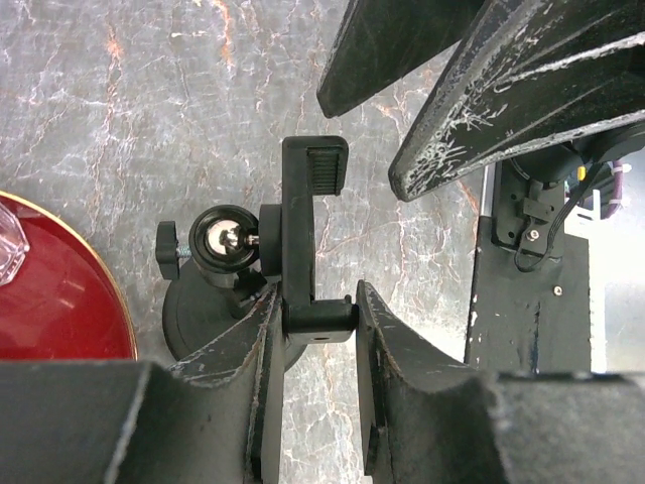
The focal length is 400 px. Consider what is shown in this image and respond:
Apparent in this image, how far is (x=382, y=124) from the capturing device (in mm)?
384

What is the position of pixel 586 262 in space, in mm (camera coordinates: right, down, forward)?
(244, 18, 371)

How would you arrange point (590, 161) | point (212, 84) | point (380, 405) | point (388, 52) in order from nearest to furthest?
point (380, 405), point (388, 52), point (590, 161), point (212, 84)

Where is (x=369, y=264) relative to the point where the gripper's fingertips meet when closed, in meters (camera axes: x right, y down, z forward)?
(0.036, -0.001, 0.187)

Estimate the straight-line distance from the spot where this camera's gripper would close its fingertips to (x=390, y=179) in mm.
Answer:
56

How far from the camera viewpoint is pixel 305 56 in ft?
1.293

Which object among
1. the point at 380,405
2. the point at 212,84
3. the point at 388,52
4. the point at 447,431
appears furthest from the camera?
the point at 212,84

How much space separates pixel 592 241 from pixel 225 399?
0.430m

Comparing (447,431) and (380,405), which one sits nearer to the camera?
(447,431)

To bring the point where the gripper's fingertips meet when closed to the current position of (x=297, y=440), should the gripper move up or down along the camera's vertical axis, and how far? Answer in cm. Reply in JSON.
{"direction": "down", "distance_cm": 12.3}

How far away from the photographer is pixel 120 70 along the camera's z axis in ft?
1.156

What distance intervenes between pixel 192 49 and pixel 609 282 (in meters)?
0.454

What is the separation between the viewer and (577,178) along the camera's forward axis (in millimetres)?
408

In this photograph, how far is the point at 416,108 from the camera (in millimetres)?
398

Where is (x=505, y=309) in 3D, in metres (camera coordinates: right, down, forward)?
(0.155, 0.057, 0.343)

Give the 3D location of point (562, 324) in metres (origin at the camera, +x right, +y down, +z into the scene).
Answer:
(0.208, 0.072, 0.347)

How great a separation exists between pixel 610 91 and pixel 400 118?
29.4 centimetres

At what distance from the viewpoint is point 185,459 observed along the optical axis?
46mm

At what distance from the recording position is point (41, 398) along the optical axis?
3.3 centimetres

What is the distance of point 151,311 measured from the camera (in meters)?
0.293

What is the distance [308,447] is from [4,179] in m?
0.310

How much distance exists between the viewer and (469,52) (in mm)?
93

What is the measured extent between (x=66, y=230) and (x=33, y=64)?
176mm

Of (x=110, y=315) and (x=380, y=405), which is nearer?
(x=380, y=405)

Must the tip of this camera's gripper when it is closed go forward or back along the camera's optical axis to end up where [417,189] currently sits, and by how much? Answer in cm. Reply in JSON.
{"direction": "back", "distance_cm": 3.9}

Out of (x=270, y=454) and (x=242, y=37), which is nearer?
(x=270, y=454)

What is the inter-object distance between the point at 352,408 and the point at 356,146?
228mm
